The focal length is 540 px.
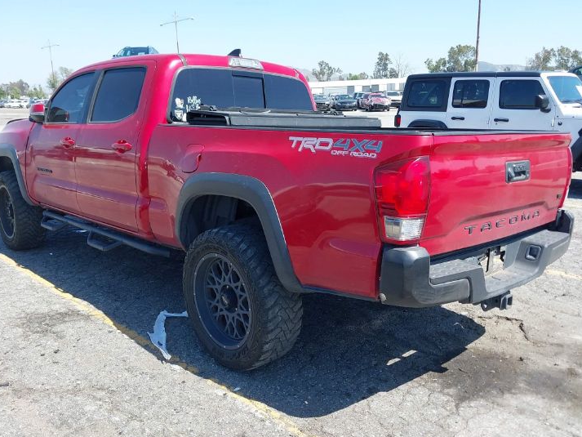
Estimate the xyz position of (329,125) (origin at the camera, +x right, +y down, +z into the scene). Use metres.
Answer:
(0.29, -0.71, 4.14)

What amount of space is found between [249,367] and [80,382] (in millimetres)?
1058

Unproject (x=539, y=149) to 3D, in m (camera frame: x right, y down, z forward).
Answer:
(1.53, -0.43, 3.36)

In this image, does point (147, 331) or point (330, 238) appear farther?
point (147, 331)

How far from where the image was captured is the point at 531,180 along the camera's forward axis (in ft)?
10.9

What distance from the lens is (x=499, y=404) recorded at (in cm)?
305

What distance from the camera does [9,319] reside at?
4252mm

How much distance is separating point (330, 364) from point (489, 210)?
141 cm

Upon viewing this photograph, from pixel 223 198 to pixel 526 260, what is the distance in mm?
2005

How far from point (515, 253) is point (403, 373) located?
1.03 metres

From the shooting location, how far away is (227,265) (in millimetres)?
3491

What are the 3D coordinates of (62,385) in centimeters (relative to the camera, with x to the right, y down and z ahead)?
(-141, 103, 328)

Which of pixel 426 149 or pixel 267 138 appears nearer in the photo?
pixel 426 149

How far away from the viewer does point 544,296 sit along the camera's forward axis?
15.4 ft

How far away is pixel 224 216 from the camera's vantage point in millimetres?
3751

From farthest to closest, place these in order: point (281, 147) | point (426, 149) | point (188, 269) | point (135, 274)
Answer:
point (135, 274)
point (188, 269)
point (281, 147)
point (426, 149)

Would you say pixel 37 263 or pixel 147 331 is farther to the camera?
pixel 37 263

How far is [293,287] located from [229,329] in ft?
2.53

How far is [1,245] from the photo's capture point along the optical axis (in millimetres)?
6542

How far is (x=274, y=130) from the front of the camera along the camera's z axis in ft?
10.1

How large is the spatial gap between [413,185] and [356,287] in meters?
0.60

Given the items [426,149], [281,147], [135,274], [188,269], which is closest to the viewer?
[426,149]

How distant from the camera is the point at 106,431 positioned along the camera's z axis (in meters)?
2.82
